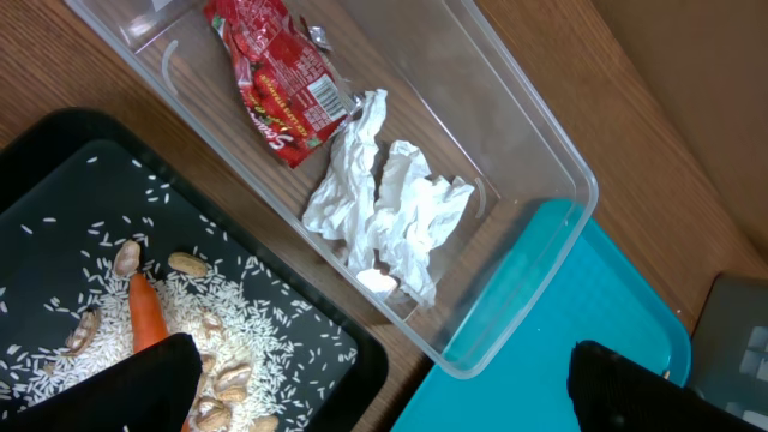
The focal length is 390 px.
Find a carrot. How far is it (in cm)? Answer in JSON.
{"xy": [148, 323], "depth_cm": 24.4}
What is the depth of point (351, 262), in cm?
30.5
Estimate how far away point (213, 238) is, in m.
0.280
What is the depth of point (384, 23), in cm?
31.4
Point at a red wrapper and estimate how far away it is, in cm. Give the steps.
Position in the image: (289, 90)
Opposite edges: (240, 89), (317, 51)
Size in pixels = sqrt((317 - 240)**2 + (89 - 51)**2) = 86 px
Physical size ~ 6.2 cm
Depth = focal length * physical size / size in pixels = 390 * 6.2 / 86 = 28.1 cm
